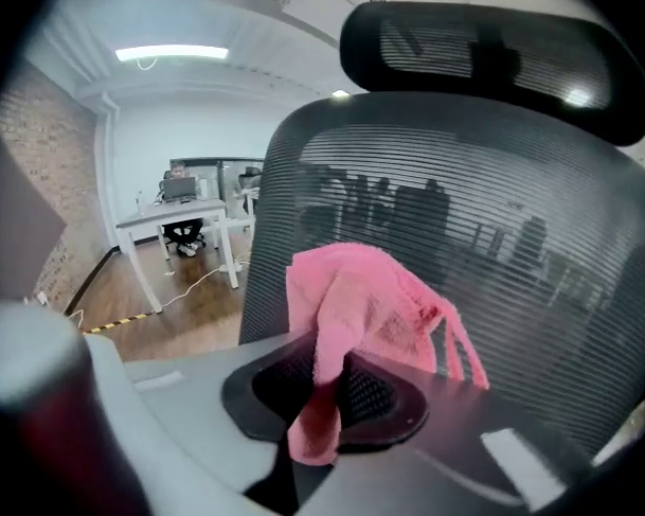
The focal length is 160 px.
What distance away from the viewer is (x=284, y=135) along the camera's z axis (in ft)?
0.529

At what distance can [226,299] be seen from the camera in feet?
3.962

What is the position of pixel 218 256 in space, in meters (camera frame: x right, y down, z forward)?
(-1.310, -0.007, 1.818)

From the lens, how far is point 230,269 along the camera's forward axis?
4.119ft

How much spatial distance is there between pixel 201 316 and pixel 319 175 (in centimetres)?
136.4

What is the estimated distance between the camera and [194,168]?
2.159 metres

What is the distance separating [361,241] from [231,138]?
11.254 feet

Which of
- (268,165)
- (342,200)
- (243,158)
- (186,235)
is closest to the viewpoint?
(342,200)

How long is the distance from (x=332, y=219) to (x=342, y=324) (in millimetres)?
81

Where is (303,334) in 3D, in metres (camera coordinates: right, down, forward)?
(-0.012, 0.048, 0.094)

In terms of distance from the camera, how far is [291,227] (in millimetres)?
148

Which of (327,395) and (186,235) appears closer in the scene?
(327,395)

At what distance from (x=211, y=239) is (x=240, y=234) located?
49.3cm

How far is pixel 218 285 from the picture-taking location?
4.419 ft

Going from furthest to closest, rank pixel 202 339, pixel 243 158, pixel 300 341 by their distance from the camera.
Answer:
pixel 243 158 → pixel 202 339 → pixel 300 341

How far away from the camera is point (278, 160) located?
0.164 m

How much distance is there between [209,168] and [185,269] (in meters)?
2.009

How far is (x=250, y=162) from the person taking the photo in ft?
8.884

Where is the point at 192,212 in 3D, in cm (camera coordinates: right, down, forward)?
(-88.1, -30.0, 88.4)

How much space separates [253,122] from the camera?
7.479 feet

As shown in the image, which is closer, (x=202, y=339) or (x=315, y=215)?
(x=315, y=215)

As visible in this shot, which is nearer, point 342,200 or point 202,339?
point 342,200

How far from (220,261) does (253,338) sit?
1.935 metres
